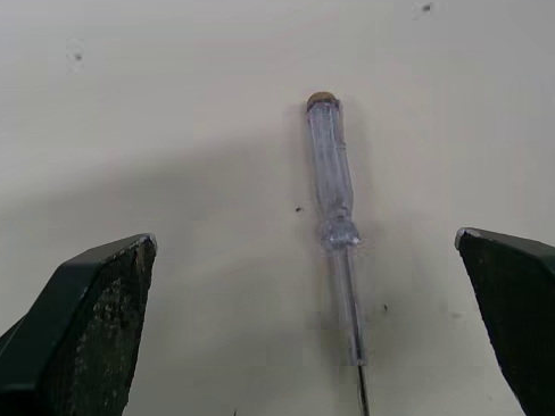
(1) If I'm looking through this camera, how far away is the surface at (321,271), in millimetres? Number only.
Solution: 148
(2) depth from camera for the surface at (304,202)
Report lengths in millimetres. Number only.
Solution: 164
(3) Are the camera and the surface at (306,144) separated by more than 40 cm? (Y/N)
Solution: N
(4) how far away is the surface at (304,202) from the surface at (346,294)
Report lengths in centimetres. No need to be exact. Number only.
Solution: 4
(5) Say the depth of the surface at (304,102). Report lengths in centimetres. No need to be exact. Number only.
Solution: 19
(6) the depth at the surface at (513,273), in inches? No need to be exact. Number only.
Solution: 3
